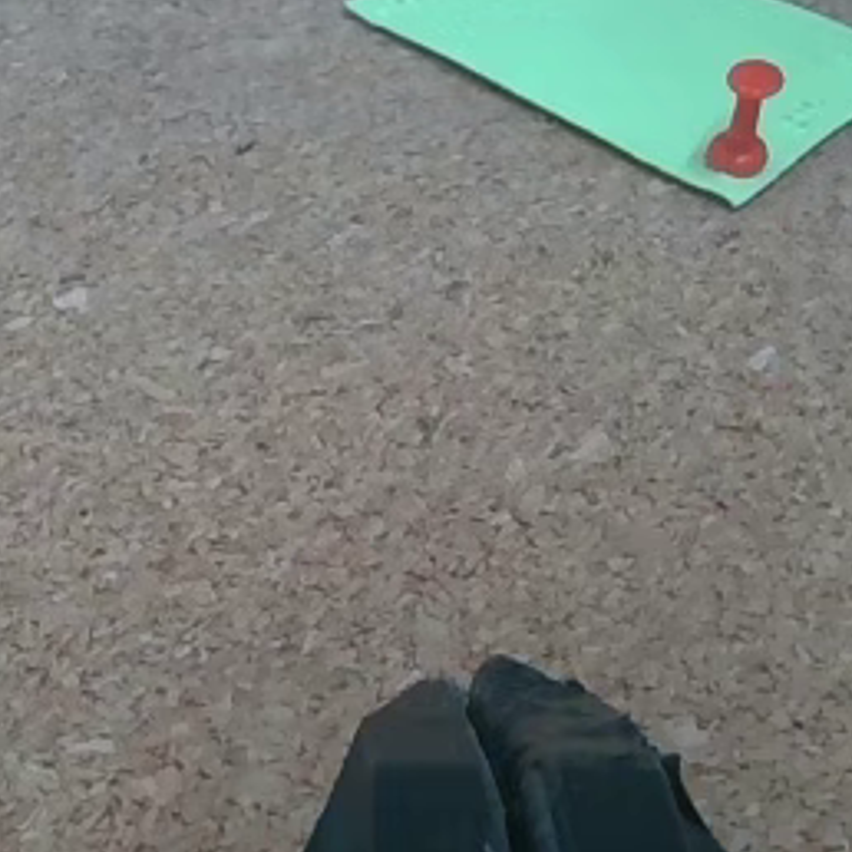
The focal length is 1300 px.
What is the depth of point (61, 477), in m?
0.127
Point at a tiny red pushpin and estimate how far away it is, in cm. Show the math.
Pixel: (744, 113)
Opposite edges: (732, 177), (758, 60)
Size in the image = sqrt((758 - 732)^2 + (177 - 60)^2) = 120 px
True size: about 1.5 cm
Depth = focal length * true size / size in the image = 1300 * 1.5 / 120 = 16.2 cm
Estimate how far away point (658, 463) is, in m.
0.130
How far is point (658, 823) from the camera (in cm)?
7.5
